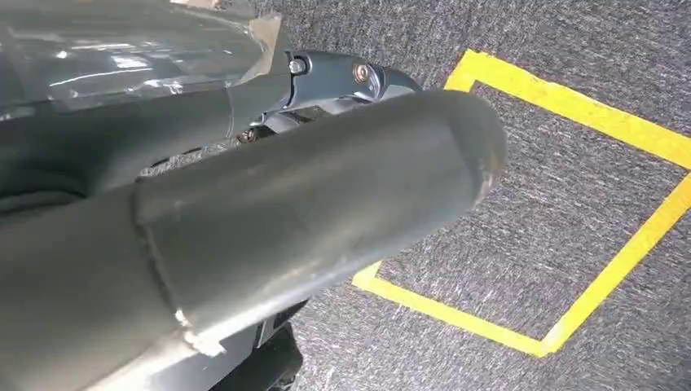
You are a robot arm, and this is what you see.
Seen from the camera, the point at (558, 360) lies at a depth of 70.6 centimeters.
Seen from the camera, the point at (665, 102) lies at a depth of 47.7 centimeters.
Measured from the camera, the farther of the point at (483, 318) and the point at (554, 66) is the point at (483, 318).
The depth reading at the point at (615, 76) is 47.3 centimeters.
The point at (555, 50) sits 47.1 centimeters from the camera.
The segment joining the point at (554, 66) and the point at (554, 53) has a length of 1.7 centimeters.
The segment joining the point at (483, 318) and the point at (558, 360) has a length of 19.0 centimeters.
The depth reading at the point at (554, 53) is 47.2 centimeters.
